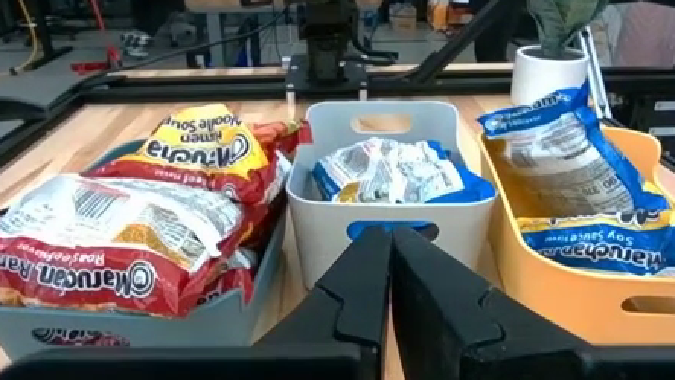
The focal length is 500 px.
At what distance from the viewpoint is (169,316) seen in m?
0.22

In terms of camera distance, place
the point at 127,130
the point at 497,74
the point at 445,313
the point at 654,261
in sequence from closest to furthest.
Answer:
the point at 445,313 → the point at 654,261 → the point at 127,130 → the point at 497,74

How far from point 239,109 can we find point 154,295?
0.52 meters

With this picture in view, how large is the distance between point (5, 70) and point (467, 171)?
4683mm

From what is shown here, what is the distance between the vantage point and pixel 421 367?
80 millimetres

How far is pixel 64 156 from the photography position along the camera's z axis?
1.916 ft

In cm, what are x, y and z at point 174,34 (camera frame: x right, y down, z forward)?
(-141.4, -134.8, 420.5)

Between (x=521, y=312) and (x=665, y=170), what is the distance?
56.9 centimetres

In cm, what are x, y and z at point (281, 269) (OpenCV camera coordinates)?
(-4.3, 6.0, 37.8)

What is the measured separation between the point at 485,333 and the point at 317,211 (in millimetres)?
235

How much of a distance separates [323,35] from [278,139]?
37.7cm

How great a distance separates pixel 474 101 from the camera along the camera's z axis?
29.01 inches

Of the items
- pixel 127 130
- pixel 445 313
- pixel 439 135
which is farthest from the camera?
pixel 127 130

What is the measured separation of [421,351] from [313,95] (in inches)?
26.50

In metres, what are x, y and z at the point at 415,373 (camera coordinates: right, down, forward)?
(0.013, 0.031, 0.084)

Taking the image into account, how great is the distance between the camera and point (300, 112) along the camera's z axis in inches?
27.39

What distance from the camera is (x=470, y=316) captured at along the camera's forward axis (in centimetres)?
6.6

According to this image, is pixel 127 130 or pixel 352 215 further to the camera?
pixel 127 130

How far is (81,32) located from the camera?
14.658ft

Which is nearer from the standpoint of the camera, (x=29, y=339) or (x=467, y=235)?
(x=29, y=339)

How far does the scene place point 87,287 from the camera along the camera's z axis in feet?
0.76

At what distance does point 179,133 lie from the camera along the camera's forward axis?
0.33 meters

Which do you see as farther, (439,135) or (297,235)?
(439,135)
